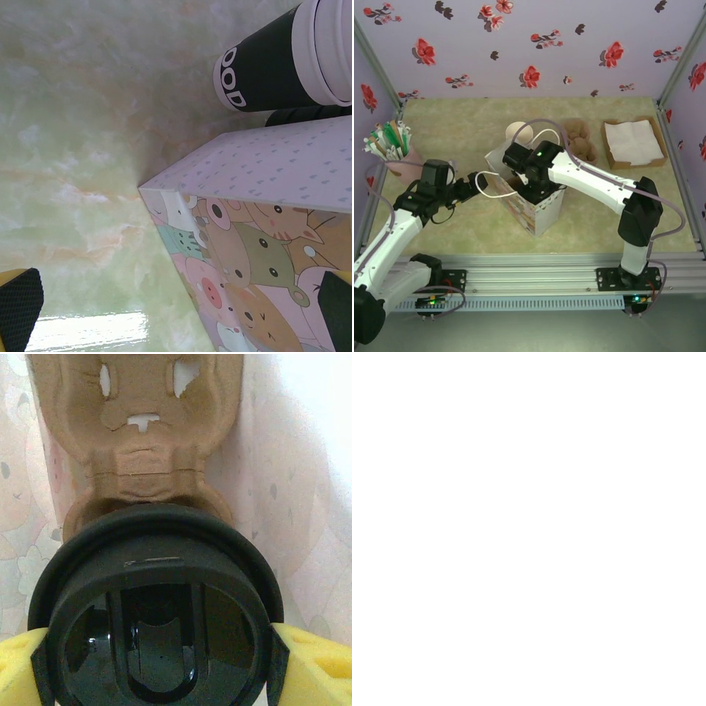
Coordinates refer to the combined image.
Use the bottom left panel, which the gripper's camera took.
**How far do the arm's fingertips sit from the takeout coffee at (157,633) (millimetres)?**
14 millimetres

